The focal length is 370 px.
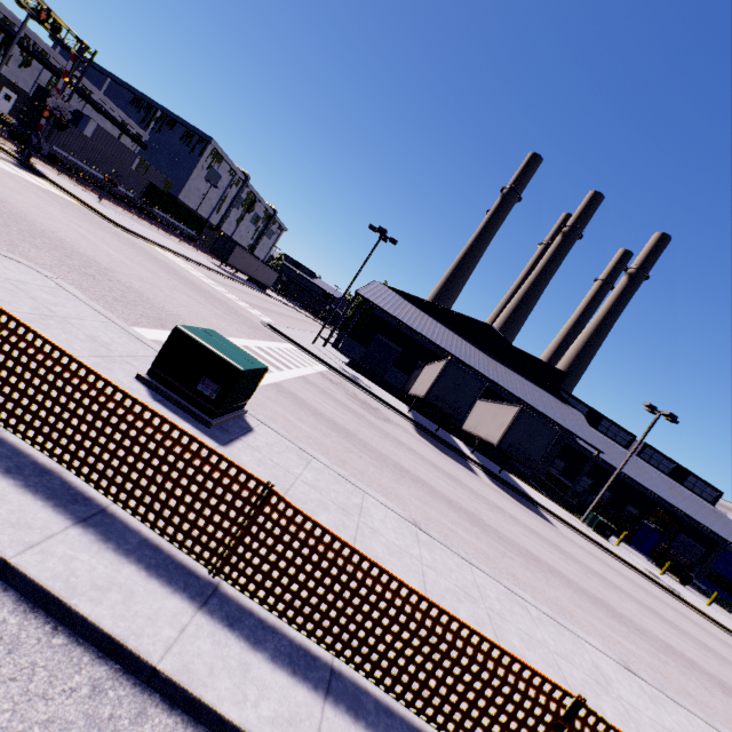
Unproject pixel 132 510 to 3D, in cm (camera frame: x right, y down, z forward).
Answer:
(-218, 135, 341)

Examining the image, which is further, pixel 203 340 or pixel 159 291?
pixel 159 291

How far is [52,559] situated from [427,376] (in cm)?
2284

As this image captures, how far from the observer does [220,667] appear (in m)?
2.70

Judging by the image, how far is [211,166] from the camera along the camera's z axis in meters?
61.6

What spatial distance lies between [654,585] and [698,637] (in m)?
7.19

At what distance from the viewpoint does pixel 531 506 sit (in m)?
21.3

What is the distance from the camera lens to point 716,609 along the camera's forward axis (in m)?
29.9

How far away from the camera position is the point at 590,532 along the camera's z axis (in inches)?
970

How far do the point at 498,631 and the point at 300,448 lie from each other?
177 inches

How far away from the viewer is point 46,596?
2.49 m

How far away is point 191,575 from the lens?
3256mm

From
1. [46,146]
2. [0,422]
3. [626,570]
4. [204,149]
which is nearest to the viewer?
[0,422]

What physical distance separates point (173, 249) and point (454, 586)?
105 ft

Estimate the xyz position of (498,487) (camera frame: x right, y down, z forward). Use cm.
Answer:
(727, 670, 2014)

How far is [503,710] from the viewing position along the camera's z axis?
3.20 metres

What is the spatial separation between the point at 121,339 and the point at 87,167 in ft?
134

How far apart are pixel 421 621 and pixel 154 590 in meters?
2.25

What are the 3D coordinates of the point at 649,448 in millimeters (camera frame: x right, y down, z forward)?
(34128, 9997, 44125)

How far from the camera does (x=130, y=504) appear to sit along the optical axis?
357cm

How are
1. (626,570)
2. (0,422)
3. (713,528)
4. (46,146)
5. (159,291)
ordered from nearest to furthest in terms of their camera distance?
(0,422) → (159,291) → (626,570) → (46,146) → (713,528)

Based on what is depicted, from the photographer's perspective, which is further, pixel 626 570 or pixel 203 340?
pixel 626 570

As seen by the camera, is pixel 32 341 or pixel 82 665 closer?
pixel 82 665
